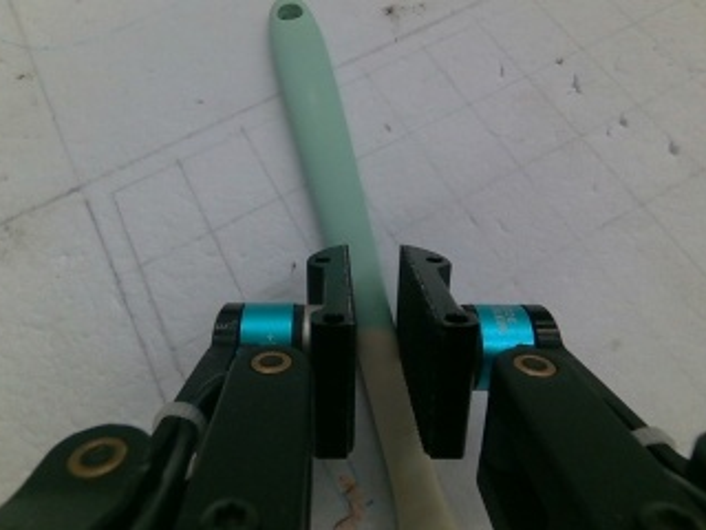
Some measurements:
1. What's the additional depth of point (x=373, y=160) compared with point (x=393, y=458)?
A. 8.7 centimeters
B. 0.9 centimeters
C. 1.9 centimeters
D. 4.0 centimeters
D
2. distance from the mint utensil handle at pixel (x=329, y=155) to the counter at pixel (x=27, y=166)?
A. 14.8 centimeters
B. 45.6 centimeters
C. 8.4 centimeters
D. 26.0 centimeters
C
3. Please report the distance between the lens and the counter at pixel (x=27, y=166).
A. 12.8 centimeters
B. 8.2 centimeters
A
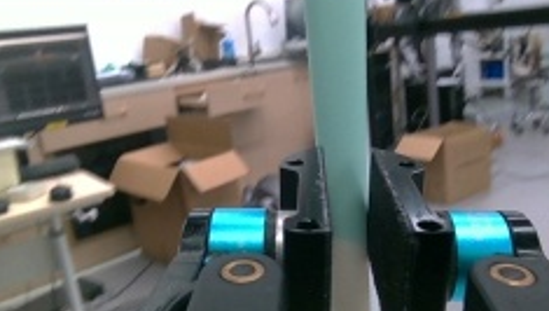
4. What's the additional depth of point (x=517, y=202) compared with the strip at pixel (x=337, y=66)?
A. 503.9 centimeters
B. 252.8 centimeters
B
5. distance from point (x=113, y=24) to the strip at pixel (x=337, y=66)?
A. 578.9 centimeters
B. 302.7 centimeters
B
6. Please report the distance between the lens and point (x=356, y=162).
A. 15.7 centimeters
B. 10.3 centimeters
B
